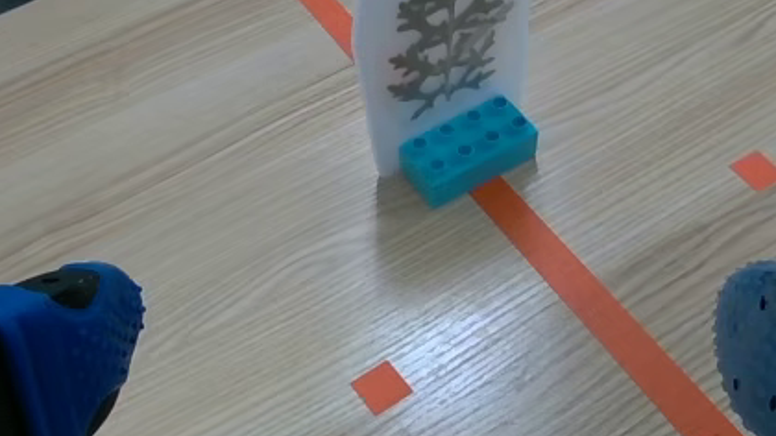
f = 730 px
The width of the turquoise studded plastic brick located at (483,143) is 1.4 inches.
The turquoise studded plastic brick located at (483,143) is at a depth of 14.3 inches.
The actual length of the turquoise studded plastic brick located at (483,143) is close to 2.7 inches.
